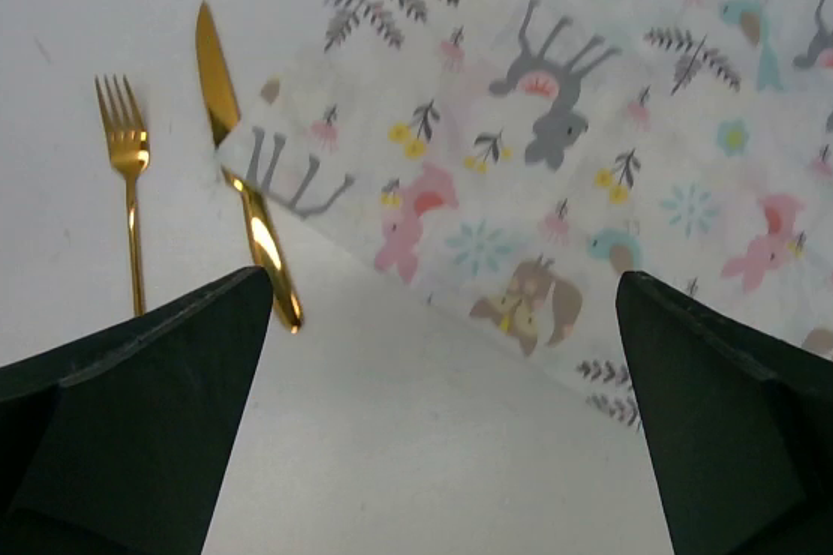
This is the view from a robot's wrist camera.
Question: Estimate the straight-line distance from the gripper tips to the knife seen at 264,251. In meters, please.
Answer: It measures 0.25 m.

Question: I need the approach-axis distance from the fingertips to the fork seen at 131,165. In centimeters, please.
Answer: Something like 17 cm.

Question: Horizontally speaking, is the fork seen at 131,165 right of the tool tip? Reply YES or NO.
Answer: NO

